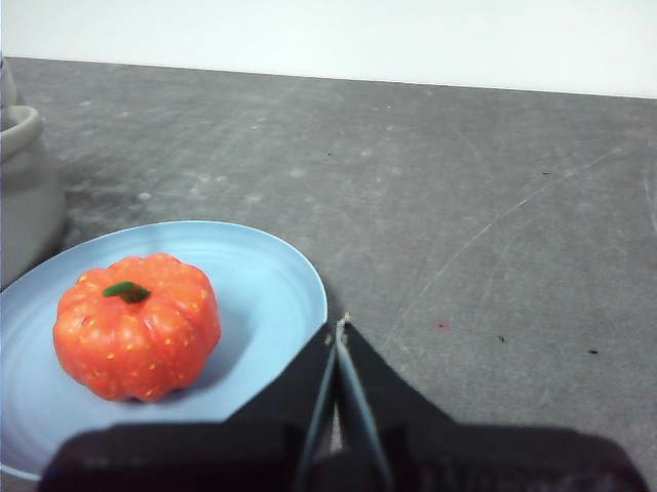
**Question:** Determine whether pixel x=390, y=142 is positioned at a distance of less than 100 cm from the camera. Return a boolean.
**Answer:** true

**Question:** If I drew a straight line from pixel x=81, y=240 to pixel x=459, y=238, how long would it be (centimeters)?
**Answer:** 30.3

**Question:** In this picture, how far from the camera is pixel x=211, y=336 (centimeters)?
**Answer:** 24.8

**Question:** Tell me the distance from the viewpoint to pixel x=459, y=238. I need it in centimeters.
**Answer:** 37.4

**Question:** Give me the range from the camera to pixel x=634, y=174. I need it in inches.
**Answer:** 18.2

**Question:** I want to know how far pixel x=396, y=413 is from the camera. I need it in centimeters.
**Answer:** 8.1

